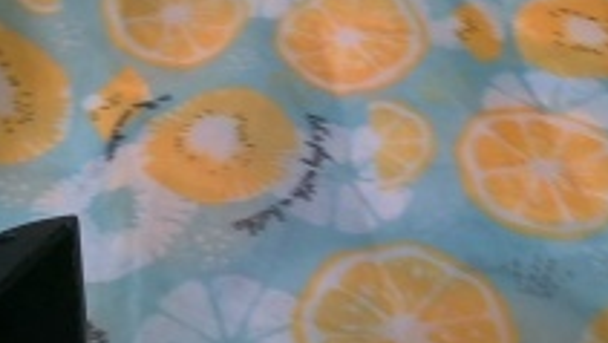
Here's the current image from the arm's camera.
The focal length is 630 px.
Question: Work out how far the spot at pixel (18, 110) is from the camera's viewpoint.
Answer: 195mm.

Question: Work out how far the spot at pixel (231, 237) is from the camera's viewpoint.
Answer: 166mm.

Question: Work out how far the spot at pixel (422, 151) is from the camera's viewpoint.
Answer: 180mm.

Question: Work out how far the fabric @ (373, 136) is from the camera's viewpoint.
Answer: 185mm.

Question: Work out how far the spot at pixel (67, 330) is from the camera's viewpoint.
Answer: 87mm.

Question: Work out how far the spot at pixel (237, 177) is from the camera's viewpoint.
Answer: 179mm.

